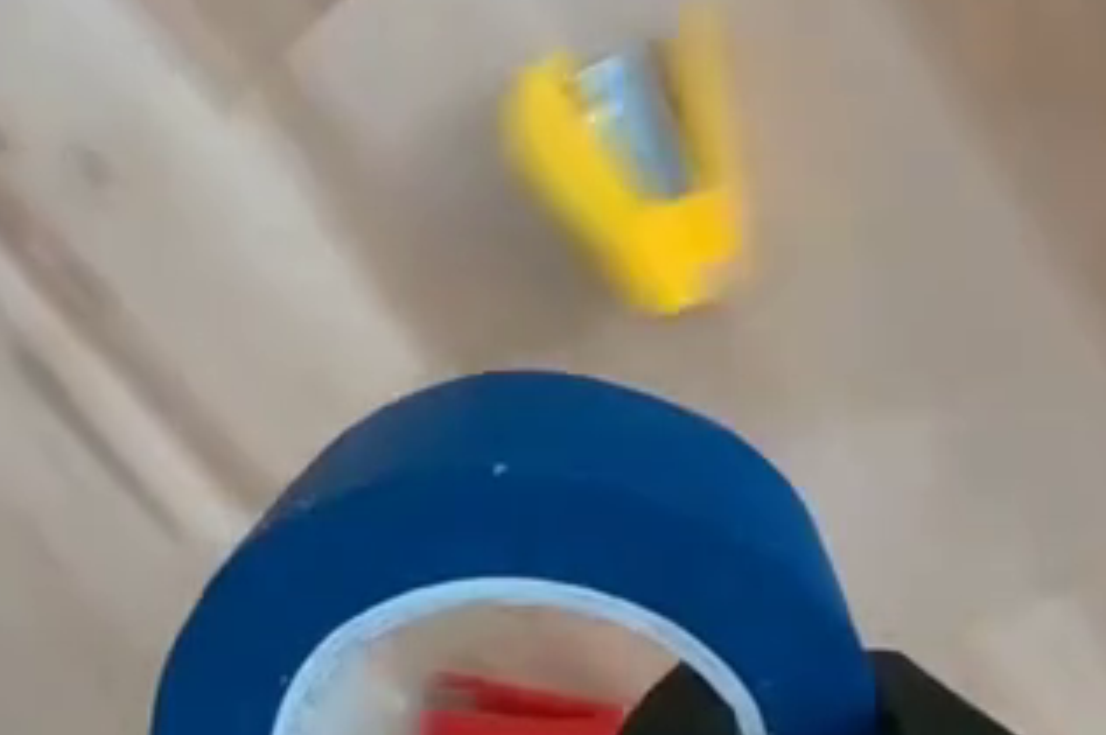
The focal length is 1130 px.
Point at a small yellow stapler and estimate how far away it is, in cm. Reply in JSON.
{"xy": [621, 120], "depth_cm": 16.4}
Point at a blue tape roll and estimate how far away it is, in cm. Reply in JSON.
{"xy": [526, 477], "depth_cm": 8.4}
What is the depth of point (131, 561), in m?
0.202
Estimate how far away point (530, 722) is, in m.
0.193
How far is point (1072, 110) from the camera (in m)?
0.167
